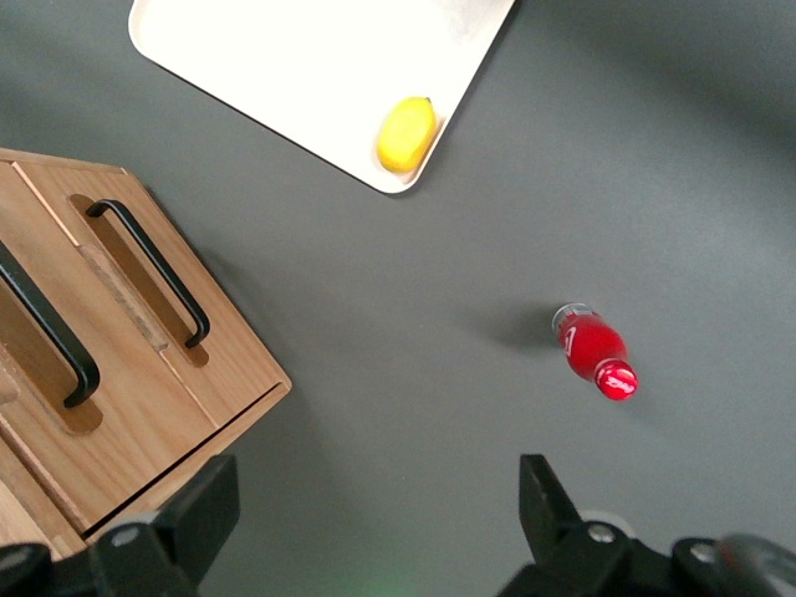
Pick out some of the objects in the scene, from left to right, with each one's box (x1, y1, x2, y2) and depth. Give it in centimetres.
1. wooden drawer cabinet: [0, 150, 290, 548]; 44.1 cm
2. white tray: [129, 0, 514, 193]; 52.8 cm
3. yellow lemon: [377, 97, 437, 173]; 48.2 cm
4. red soda bottle: [552, 303, 638, 400]; 39.9 cm

